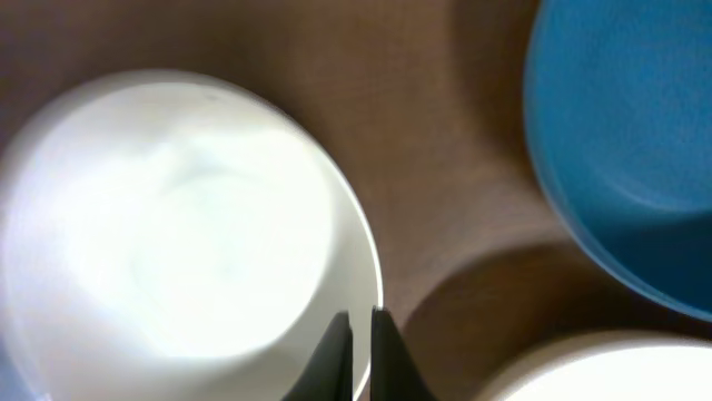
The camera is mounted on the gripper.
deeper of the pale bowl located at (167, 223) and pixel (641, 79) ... pale bowl located at (167, 223)
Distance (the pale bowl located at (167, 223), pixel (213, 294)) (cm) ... 5.2
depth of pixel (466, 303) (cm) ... 20.9
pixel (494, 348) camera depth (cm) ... 21.0
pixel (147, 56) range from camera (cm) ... 21.5
